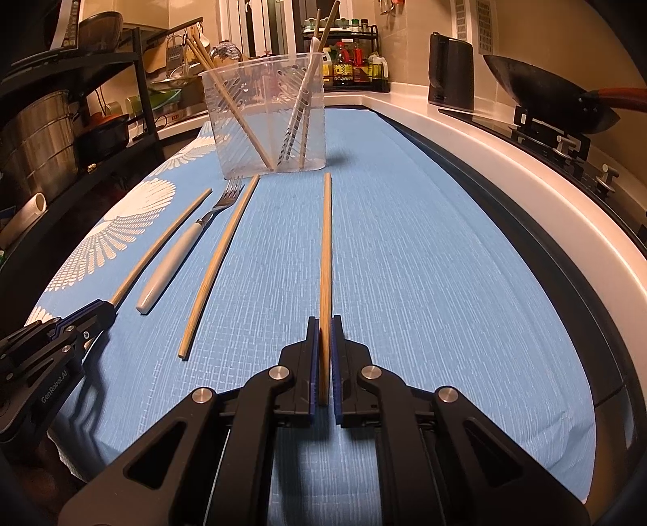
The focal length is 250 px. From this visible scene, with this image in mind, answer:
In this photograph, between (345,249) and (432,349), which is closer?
(432,349)

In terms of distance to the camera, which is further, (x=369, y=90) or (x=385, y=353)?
(x=369, y=90)

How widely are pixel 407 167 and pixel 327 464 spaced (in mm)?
320

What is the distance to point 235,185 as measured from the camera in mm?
285

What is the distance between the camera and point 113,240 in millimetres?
224

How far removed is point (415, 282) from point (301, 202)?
13.9 centimetres

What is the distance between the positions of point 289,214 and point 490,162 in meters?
0.234

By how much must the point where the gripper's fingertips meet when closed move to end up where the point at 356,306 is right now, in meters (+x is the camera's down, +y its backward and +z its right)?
(-0.013, -0.012, 0.018)

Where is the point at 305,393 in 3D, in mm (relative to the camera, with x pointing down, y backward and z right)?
(40, -71, -5)

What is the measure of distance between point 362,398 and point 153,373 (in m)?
0.116

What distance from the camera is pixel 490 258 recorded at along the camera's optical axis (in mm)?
163

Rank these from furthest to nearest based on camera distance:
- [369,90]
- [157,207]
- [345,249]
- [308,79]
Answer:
[369,90], [157,207], [308,79], [345,249]

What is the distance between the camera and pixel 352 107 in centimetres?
77.2

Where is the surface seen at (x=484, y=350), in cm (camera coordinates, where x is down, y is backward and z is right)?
(4.7, -11.0, 8.9)

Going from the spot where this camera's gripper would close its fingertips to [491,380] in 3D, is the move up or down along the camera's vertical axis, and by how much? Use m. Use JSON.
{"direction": "down", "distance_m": 0.023}

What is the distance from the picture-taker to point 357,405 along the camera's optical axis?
65 mm

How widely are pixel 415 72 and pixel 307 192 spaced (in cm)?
96.1

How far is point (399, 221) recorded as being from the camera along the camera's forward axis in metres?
0.202

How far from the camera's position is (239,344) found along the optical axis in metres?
0.125

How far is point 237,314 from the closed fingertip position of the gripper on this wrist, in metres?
0.053

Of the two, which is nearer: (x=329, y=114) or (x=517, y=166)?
(x=517, y=166)

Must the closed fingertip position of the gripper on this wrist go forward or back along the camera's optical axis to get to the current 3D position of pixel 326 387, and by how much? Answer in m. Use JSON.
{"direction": "back", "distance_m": 0.025}

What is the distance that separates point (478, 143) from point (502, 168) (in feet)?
0.185

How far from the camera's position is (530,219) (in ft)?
0.578

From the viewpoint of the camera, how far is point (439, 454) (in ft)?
0.160

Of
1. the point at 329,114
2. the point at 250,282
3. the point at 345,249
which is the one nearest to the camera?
the point at 250,282

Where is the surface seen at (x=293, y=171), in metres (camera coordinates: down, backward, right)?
(-0.122, -0.305, -0.038)
